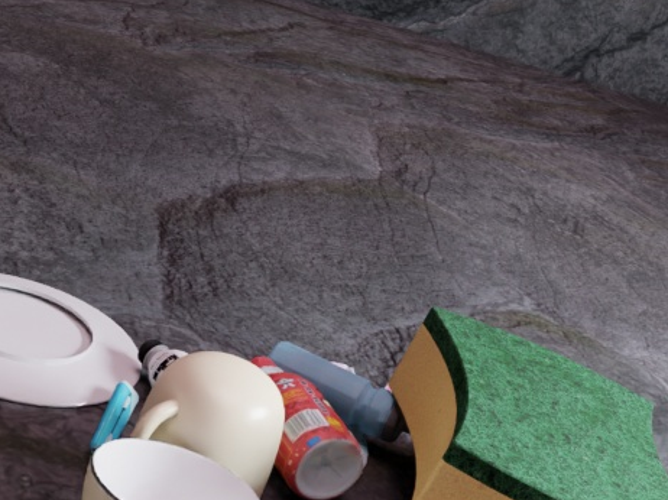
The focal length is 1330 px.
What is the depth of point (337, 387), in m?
1.05
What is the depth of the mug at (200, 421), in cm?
90.4
